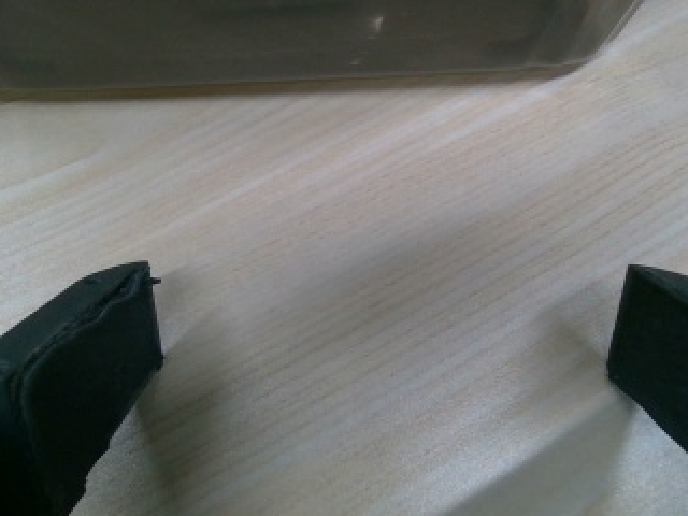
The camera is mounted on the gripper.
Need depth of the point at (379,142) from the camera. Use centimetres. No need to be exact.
Its depth is about 13 cm.
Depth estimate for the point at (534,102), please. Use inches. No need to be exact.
Its depth is about 5 in.
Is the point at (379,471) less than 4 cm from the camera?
No.
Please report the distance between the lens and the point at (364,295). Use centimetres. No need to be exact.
Somewhere near 11 cm.
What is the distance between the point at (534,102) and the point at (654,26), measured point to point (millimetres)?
The distance is about 53 mm.
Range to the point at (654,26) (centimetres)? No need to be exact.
Maybe 15 cm.
